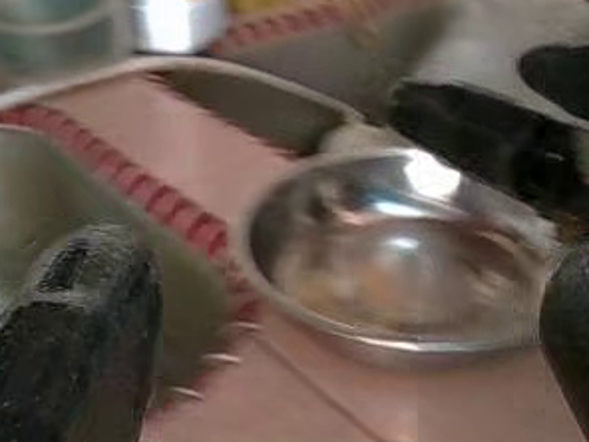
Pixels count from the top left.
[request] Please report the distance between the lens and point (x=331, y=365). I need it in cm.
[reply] 28.9 centimetres
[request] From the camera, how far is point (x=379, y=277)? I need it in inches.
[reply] 13.1 inches
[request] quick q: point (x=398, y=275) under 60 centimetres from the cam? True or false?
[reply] True
